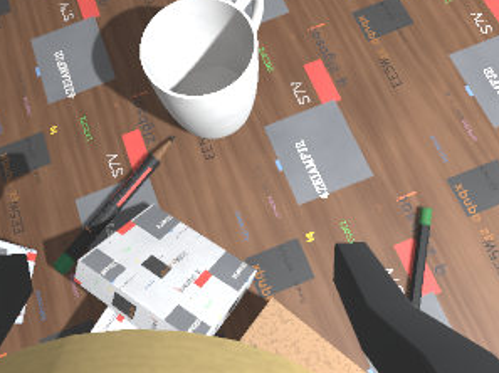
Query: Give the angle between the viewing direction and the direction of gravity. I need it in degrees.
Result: 17°.
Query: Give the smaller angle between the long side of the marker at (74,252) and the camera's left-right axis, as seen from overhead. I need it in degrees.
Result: 52°.
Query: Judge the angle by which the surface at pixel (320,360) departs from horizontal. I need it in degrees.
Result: 0°.
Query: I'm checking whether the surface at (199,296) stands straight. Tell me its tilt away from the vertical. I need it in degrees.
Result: 47°.
